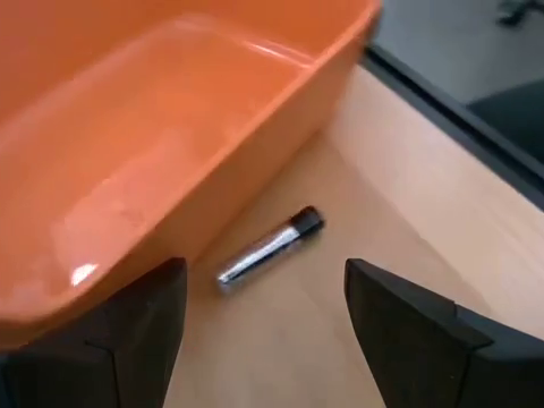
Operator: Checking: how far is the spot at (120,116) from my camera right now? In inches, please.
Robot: 7 in.
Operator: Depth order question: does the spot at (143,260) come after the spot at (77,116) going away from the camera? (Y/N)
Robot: N.
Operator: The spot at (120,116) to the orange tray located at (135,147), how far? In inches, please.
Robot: 1 in.
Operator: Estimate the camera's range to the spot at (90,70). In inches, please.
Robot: 8 in.
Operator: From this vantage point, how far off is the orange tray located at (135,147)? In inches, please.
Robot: 7 in.
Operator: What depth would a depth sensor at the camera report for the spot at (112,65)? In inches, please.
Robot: 8 in.
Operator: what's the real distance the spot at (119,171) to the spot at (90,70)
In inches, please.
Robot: 3 in.
